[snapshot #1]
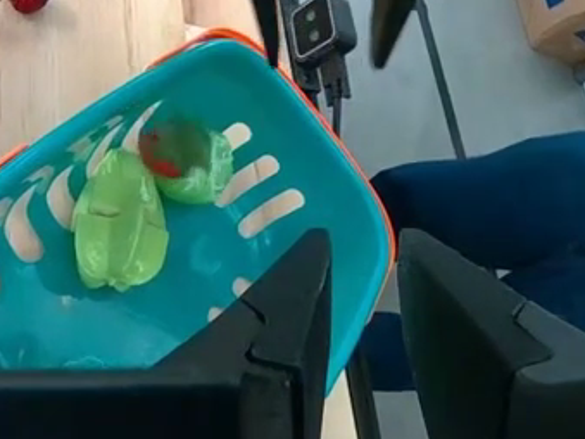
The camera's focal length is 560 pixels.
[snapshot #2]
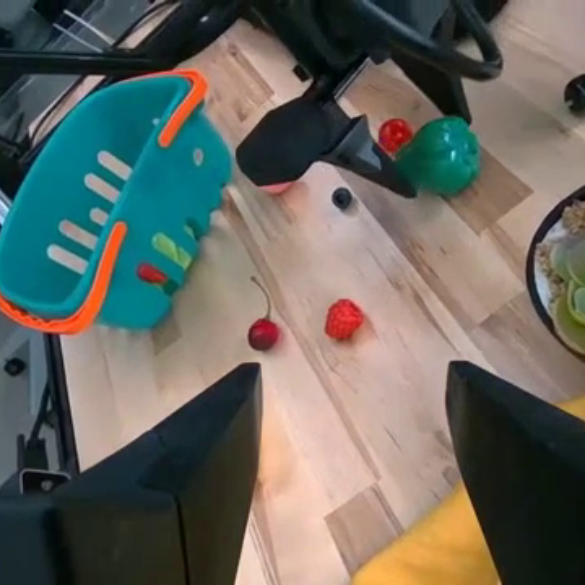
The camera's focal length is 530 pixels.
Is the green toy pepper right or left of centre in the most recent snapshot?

Right.

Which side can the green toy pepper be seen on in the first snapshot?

Left.

